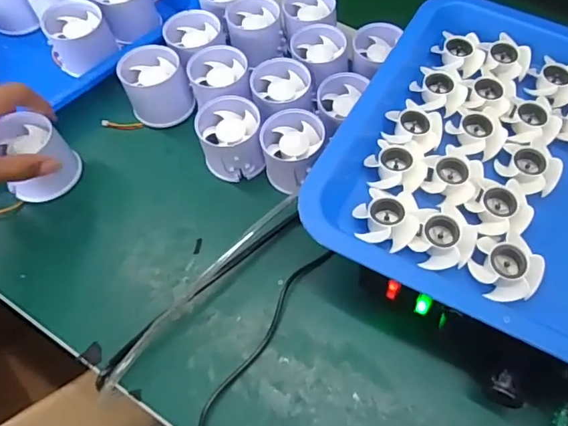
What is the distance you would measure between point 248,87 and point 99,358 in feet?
0.770

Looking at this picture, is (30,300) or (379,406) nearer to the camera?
(379,406)

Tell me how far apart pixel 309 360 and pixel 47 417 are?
1.651 ft

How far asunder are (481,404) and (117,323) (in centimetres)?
26.8

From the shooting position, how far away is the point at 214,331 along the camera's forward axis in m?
0.378

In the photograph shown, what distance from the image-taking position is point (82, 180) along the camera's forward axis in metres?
0.452

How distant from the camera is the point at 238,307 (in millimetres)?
385

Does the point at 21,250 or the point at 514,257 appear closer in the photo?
the point at 514,257

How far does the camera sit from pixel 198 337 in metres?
0.378

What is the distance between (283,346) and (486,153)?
205 mm

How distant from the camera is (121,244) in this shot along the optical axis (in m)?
0.421

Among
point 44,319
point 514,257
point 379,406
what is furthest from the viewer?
point 44,319

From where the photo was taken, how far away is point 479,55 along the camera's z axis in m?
0.369

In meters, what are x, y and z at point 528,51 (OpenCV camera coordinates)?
(0.199, -0.131, 0.356)

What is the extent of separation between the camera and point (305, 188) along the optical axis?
0.315 meters

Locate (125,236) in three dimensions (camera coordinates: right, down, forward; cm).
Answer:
(-12.2, 1.6, 42.4)

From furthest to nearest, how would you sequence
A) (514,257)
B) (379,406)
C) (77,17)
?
(77,17)
(379,406)
(514,257)

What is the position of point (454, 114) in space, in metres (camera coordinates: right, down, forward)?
(0.133, -0.077, 0.354)

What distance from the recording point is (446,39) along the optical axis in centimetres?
38.1

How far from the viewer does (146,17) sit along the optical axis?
51.9 cm

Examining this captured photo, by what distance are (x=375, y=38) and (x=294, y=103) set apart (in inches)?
4.22

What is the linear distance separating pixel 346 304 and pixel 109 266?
0.187m
